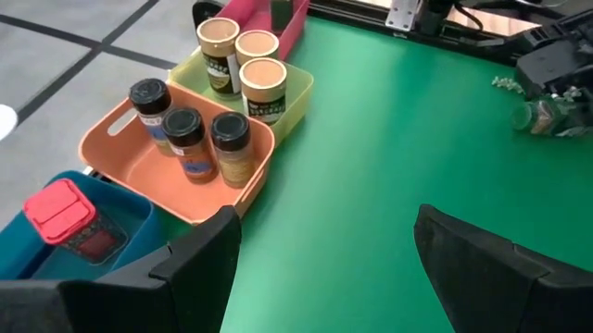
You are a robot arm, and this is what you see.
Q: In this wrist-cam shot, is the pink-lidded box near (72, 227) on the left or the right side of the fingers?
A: left
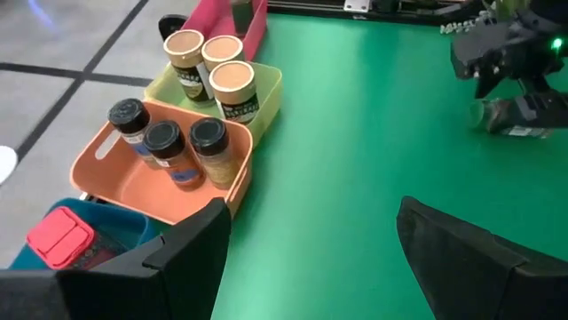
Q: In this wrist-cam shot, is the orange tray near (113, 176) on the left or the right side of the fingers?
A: left
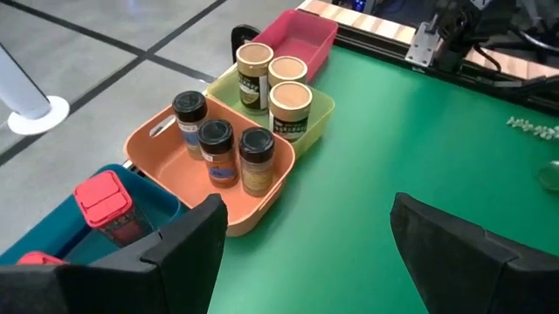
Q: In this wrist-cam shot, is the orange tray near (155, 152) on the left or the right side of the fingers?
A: left
